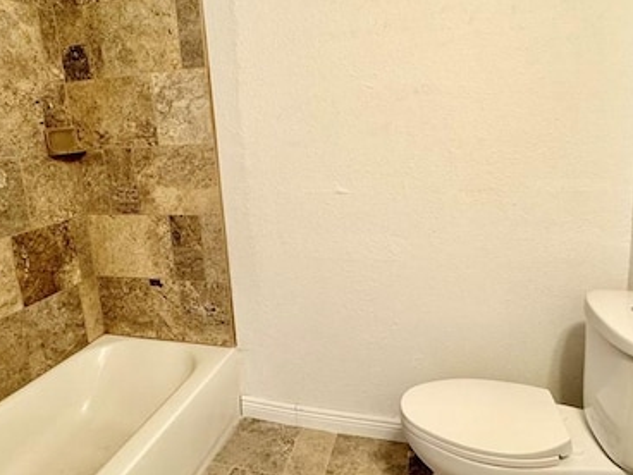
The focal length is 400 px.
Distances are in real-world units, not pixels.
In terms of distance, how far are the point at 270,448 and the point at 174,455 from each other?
0.40m

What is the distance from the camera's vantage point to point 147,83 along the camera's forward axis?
1.45 m

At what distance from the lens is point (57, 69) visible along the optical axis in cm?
152

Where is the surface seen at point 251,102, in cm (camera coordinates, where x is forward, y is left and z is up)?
(139, 24, 50)

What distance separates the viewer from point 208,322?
1.68 m

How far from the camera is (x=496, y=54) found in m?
1.18

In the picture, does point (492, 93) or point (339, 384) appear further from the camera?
point (339, 384)

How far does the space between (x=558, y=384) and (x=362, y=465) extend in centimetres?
73

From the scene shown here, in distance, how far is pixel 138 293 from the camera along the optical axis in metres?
1.73

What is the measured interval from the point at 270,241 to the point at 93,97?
3.05ft

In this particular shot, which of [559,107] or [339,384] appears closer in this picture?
[559,107]

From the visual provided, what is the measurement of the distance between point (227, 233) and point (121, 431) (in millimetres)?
883

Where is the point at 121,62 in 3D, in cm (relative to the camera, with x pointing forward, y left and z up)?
(146, 76, 69)

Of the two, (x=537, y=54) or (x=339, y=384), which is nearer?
(x=537, y=54)

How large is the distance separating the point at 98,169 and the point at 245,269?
0.75 metres

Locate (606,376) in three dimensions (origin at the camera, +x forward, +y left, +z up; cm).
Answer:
(105, -72, -34)

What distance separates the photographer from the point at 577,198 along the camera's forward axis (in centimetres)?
123

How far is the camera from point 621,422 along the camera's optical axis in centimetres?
101

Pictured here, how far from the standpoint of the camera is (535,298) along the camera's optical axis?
134 cm

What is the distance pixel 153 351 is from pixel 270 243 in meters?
0.73

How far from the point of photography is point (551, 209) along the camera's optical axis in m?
1.26
